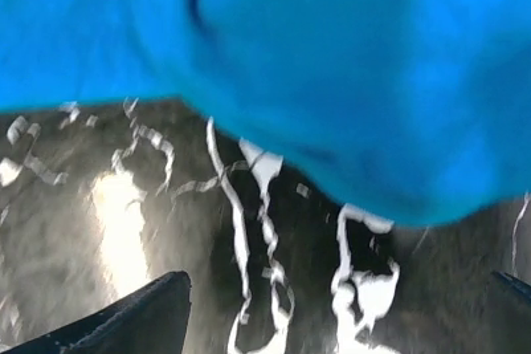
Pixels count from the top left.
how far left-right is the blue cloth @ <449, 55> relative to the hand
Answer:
2.7 cm to the right
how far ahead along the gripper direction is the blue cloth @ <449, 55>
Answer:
2.4 cm
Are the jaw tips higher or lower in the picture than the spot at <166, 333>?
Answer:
higher
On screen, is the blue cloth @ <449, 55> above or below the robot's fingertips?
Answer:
above
